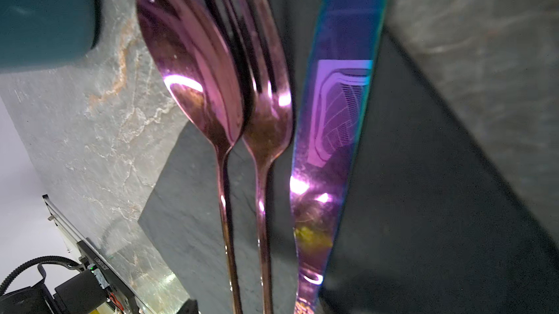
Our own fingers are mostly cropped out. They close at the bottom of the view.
Query: How far from the tips of my gripper is the knife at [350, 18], in millimeters?
Result: 100 mm
Query: lateral delta fingertips to the purple spoon at [187, 47]
Report lengths in millimeters.
Result: left: 21 mm
Query: Along the gripper's pointing direction, would the purple spoon at [187, 47] lie beyond a 50 mm advance?
Result: nope
